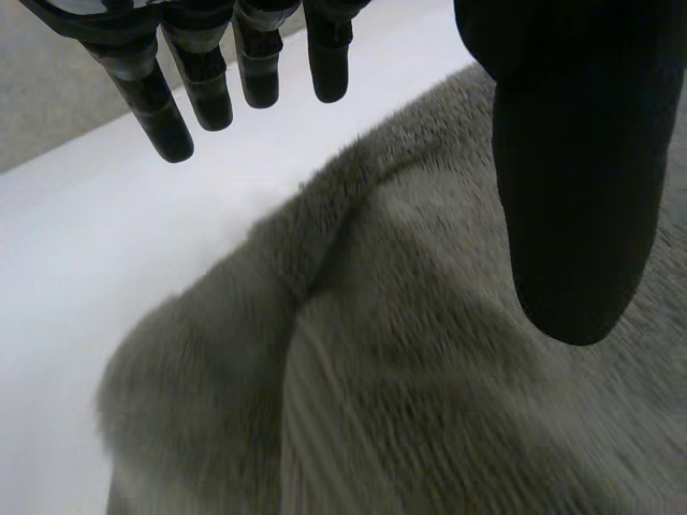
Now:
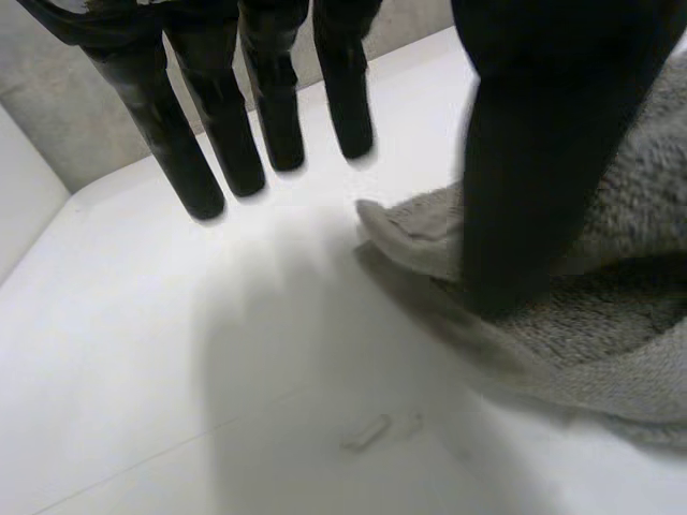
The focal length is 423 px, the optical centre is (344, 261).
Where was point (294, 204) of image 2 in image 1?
[144, 286]
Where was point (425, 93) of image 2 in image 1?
[303, 117]
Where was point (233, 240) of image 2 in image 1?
[71, 341]
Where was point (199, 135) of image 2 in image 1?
[63, 146]
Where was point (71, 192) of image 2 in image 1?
out of view
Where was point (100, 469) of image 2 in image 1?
out of view
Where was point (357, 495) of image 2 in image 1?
out of view
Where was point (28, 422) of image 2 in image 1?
out of view
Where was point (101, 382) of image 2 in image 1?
out of view
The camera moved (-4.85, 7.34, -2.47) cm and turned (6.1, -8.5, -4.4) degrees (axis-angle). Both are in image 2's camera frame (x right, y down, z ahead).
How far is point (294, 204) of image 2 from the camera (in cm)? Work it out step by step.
Match in image 1: (144, 286)
Lens distortion: small
Corrected for the turn = (144, 286) rotated by (-6.1, 8.5, 4.4) degrees = (212, 317)
Shift in y = 317 − 204 = 113 px
Pixels from centre = 317 − 261 = 56 px
Depth = (focal length × move down − pixels from centre × move ahead) ÷ shift = (423 × 7.34 − 56 × (-2.47)) ÷ 113 = (3104.82 − (-138.32)) ÷ 113 = 3243.14 ÷ 113 = 28.7 cm
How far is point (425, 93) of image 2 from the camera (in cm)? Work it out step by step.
Match in image 1: (303, 117)
Lens distortion: small
Corrected for the turn = (303, 117) rotated by (-6.1, 8.5, 4.4) degrees = (375, 166)
Shift in y = 166 − 93 = 73 px
Pixels from centre = 166 − 261 = -95 px
Depth = (focal length × move down − pixels from centre × move ahead) ÷ shift = (423 × 7.34 − (-95) × (-2.47)) ÷ 73 = (3104.82 − 234.65) ÷ 73 = 2870.17 ÷ 73 = 39.3 cm
